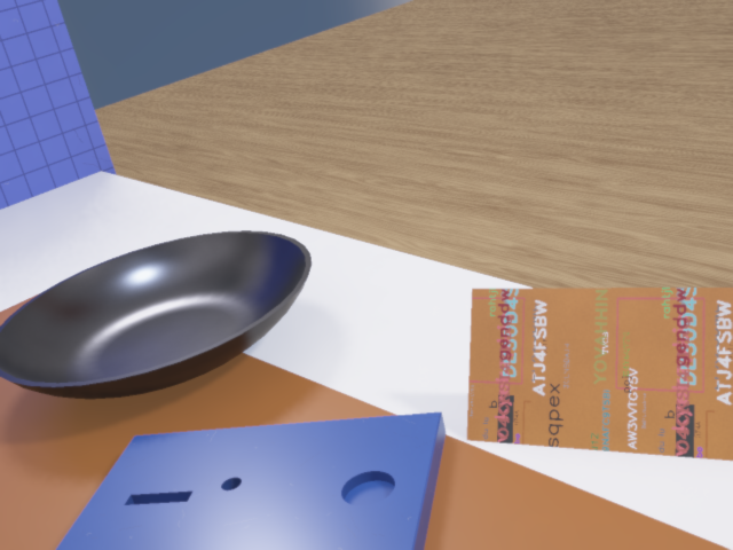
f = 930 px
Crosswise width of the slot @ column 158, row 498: 6 millimetres
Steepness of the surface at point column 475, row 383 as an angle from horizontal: 57°
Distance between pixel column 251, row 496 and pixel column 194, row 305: 190 millimetres
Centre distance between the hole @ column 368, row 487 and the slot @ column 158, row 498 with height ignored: 76 millimetres
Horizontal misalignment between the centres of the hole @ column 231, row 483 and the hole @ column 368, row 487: 51 millimetres
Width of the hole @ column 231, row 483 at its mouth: 7 millimetres
